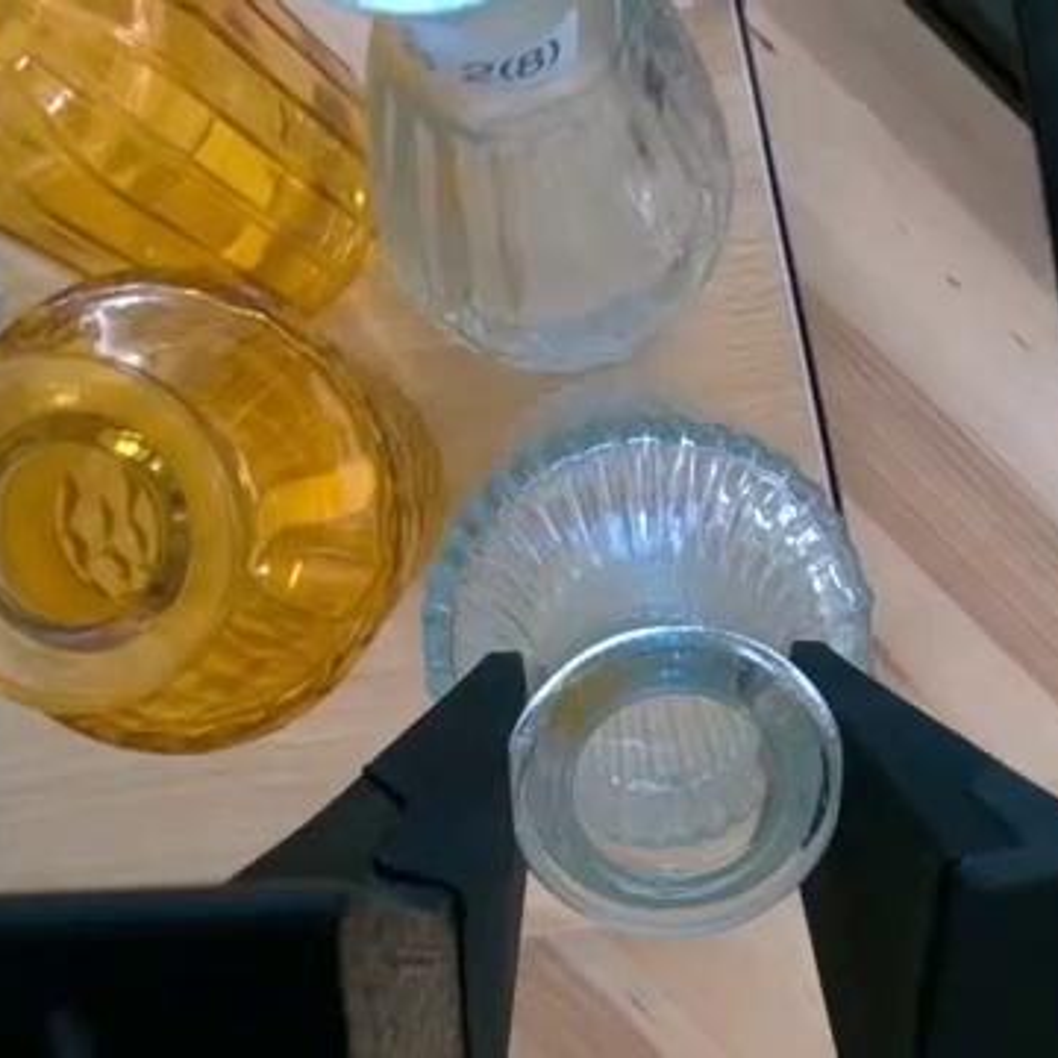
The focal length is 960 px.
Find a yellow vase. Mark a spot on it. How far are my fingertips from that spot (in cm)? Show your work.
Where the fingertips would meet: at (650, 694), depth ≈ 10.9 cm
Yellow vase: at (168, 489), depth ≈ 11.8 cm
Ahead = object depth − fingertip depth = 11.8 − 10.9 = 0.9 cm
Right of the fingertips ≈ -5.9 cm
Down from the fingertips ≈ -2.4 cm
Total distance = √(ahead² + right² + down²) = √(0.9² + (-5.9)² + (-2.4)²) = 6.4 cm
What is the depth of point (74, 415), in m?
0.12
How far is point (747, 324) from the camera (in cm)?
20.7
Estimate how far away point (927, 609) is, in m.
0.25
